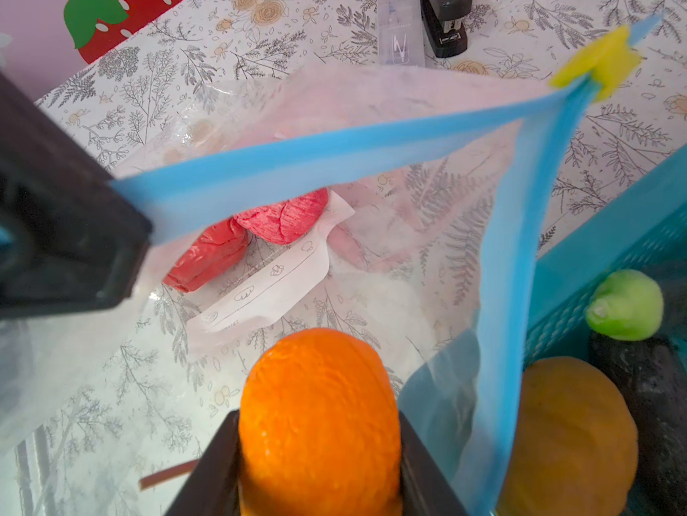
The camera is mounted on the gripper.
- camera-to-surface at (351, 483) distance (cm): 7
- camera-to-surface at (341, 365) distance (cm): 8
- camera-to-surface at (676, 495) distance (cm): 18
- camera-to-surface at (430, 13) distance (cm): 32
